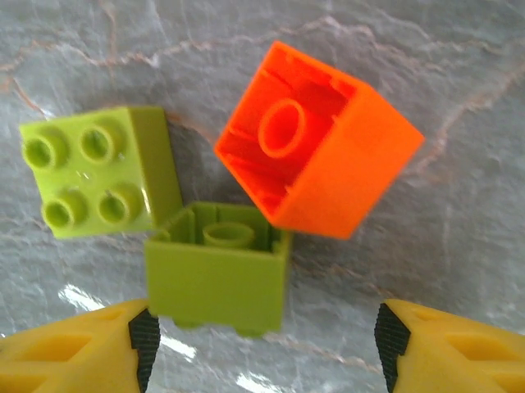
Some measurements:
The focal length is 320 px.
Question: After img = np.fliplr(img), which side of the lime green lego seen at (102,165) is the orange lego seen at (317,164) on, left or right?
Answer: Left

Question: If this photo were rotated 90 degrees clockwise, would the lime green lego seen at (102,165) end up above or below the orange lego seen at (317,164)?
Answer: Above

